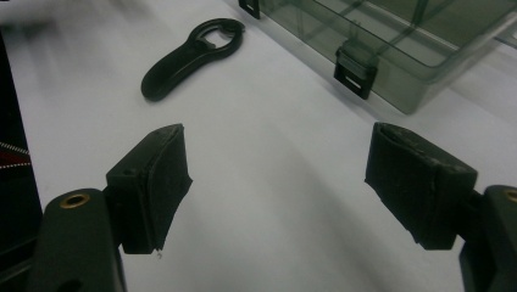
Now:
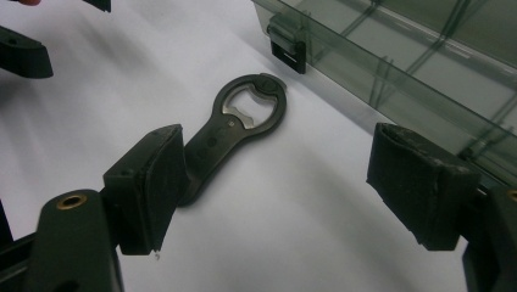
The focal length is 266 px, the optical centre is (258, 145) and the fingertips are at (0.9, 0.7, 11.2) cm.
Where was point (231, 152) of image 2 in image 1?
[197, 67]
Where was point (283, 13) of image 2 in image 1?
out of view
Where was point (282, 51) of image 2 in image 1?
[245, 3]
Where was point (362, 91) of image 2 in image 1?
[294, 29]
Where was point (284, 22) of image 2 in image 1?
out of view
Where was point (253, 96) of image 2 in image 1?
[220, 33]
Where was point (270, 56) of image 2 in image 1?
[237, 8]
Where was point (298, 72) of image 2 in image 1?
[255, 18]
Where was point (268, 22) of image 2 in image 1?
out of view
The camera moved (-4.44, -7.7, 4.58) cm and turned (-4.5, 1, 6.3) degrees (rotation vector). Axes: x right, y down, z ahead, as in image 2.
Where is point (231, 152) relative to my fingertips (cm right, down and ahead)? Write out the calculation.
Match in image 1: (197, 67)
Lens distortion: small
Corrected for the turn = (197, 67) rotated by (4.5, -1, -6.3) degrees = (181, 51)
Disparity in y = 51 − 152 = -101 px
Pixels from centre = 51 − 145 = -94 px
Depth = (focal length × move down − pixels from centre × move ahead) ÷ disparity = (266 × (-7.7) − (-94) × 4.58) ÷ (-101) = (-2048.2 − (-430.52)) ÷ (-101) = -1617.68 ÷ (-101) = 16.0 cm
Right of the camera = (x − centre x) × depth ÷ focal length = (231 − 258) × 16.0 ÷ 266 = -1.6 cm
Down from the camera = (y − centre y) × depth ÷ focal length = (152 − 145) × 16.0 ÷ 266 = 0.4 cm
From the fingertips = (right, down, depth) − fingertips = (-1.6, 0.4, 16.0) − (0.9, 0.7, 11.2) = (-2.5, -0.3, 4.8) cm
Between the fingers? no
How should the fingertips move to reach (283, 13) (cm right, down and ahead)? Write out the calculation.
Match in image 1: out of view, so can't triangulate
Depth ≈ 14.4 cm
Right of the camera = (x − centre x) × depth ÷ focal length = (283 − 258) × 14.4 ÷ 266 = 1.4 cm
Down from the camera = (y − centre y) × depth ÷ focal length = (13 − 145) × 14.4 ÷ 266 = -7.1 cm
From the fingertips = (right, down, depth) − fingertips = (1.4, -7.1, 14.4) − (0.9, 0.7, 11.2) = (0.5, -7.8, 3.2) cm
Between the fingers? no
